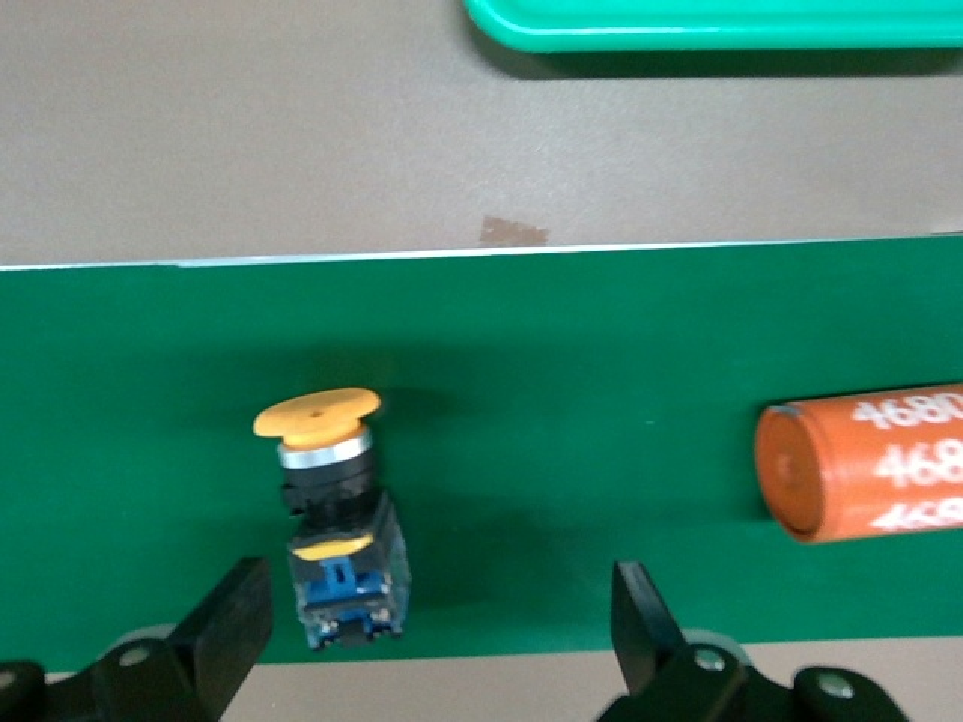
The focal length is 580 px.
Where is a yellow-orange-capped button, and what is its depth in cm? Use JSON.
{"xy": [319, 420], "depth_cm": 18.0}
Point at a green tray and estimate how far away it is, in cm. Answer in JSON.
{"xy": [536, 26], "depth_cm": 22.3}
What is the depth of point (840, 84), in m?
0.25
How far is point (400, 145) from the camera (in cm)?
25.2
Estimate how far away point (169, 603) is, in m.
0.21
